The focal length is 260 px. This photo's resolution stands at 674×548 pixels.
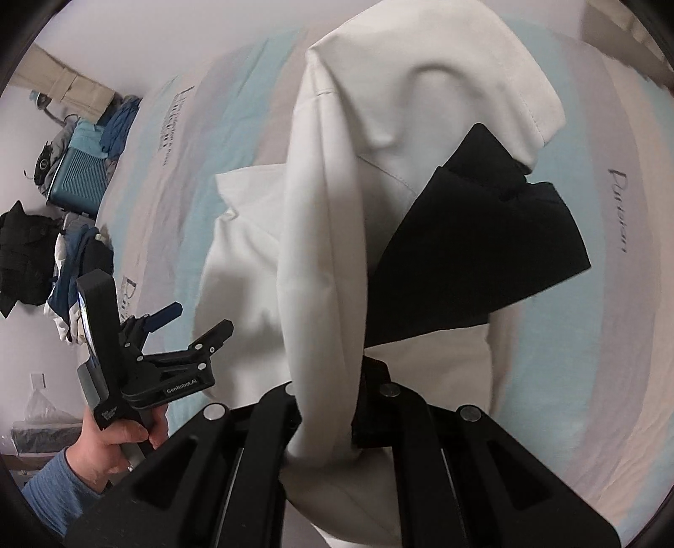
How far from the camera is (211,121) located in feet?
1.574

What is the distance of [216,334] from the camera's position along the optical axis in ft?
0.769

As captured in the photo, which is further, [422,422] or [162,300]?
[162,300]

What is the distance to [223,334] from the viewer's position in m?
0.241

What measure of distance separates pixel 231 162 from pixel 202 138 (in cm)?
15.4

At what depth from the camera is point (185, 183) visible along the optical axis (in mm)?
478

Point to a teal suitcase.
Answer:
(79, 178)

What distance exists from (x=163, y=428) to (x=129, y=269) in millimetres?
517

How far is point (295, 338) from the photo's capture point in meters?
0.074

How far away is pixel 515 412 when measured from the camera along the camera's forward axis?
224 mm

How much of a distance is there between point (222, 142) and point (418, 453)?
0.593 meters

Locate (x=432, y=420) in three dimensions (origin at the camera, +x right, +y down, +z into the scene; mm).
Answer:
(30, 48, 73)

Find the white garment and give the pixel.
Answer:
(320, 260)

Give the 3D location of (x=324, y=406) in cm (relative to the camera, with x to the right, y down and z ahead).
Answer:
(-0.6, 4.1, 7.3)

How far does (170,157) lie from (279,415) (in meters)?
0.718

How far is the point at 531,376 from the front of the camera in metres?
0.230

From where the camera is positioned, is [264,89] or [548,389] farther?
[264,89]

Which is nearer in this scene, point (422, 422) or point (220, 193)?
point (422, 422)

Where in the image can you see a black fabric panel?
(475, 252)

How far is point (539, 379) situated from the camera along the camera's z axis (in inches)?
8.87
